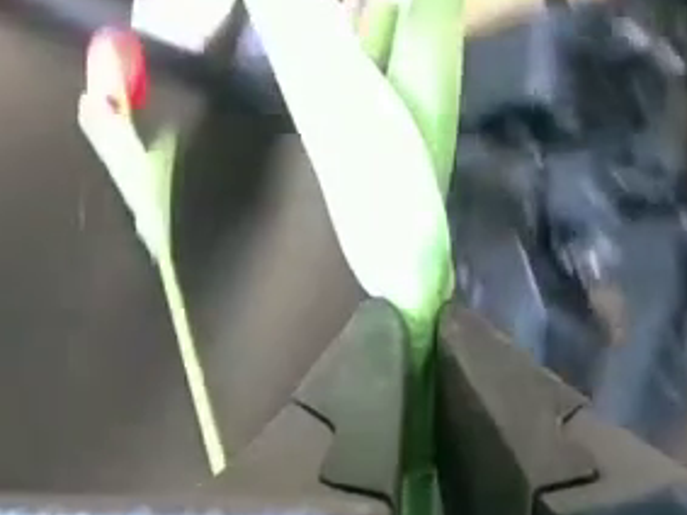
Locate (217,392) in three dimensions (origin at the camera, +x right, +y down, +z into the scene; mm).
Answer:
(-53, 56, 332)

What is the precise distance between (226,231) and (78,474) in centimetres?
15.4

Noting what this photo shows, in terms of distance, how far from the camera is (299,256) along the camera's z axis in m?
0.413

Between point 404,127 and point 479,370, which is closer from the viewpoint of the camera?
point 479,370

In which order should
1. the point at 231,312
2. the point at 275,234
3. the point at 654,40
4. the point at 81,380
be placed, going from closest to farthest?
the point at 654,40
the point at 81,380
the point at 231,312
the point at 275,234

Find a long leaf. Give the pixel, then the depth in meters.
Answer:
[341,105], 0.111 meters

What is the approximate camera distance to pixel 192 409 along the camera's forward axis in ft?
1.057

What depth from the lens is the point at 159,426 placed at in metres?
0.311

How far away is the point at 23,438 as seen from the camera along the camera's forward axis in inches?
11.37

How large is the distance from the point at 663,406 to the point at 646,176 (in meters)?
0.071

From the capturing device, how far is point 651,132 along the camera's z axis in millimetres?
241

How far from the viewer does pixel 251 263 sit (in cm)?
39.5

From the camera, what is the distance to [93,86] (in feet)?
1.450

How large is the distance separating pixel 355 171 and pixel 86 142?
34.5cm

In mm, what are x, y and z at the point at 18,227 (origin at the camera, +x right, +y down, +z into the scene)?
(-149, -14, 360)

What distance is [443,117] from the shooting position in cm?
11.5

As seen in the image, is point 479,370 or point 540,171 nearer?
point 479,370
